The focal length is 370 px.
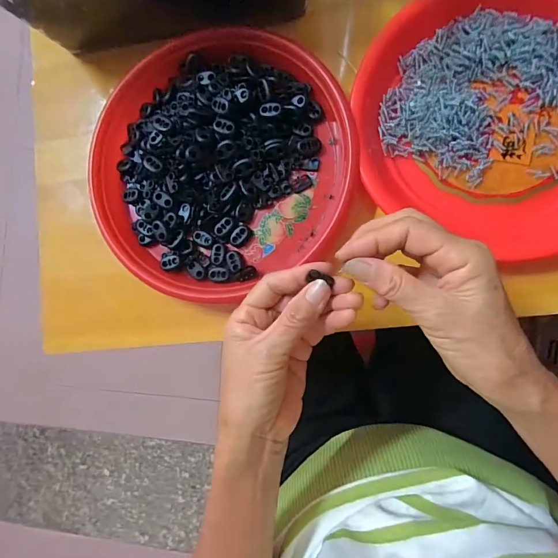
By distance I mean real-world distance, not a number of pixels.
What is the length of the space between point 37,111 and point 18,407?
38.57 inches

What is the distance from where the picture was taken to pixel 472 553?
234 millimetres

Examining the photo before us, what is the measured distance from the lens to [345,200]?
304 millimetres

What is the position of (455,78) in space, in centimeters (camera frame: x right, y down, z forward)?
(14.8, -16.8, 30.9)

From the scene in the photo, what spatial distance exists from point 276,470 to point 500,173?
296 millimetres

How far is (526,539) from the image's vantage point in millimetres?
232

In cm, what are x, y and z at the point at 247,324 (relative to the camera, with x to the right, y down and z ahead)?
(-2.2, 3.2, 26.1)

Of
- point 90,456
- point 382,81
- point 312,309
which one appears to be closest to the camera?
point 312,309

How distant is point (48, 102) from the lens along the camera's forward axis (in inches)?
16.02

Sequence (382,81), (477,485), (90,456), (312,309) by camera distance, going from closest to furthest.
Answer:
1. (312,309)
2. (477,485)
3. (382,81)
4. (90,456)

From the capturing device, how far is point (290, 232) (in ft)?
1.10

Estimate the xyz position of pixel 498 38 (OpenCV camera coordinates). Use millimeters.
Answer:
(182, -199, 304)

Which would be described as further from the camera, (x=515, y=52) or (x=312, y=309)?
(x=515, y=52)

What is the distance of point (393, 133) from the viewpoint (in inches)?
12.53

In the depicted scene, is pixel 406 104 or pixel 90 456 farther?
pixel 90 456

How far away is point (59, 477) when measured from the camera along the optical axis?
2.983 ft

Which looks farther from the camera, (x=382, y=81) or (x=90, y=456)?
(x=90, y=456)

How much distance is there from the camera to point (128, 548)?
4.569 ft

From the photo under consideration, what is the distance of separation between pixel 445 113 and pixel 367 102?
0.06 m

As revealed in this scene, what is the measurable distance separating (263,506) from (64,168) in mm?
396

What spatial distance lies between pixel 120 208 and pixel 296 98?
19.7 cm

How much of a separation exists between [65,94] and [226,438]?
0.42 meters

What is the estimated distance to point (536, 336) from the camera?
2.339ft
